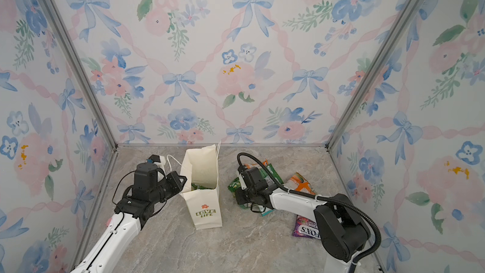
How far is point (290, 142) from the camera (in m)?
1.266
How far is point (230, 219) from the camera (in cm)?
96.0
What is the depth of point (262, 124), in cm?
117.3
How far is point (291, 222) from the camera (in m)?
0.953
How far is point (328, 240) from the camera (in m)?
0.524
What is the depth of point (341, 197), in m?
0.537
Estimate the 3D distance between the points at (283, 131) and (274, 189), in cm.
59.5
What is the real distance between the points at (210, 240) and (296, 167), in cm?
58.0
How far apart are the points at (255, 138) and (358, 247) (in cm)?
81.0
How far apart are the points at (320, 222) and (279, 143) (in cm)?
80.7
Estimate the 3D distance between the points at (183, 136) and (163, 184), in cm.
58.2
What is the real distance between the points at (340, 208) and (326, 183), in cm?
57.1
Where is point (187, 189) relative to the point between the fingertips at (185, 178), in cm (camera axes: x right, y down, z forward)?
1.0, 3.9, -1.7
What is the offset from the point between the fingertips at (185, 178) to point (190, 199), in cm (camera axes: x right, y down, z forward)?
2.2, 6.9, -6.0
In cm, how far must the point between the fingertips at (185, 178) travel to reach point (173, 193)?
10.3
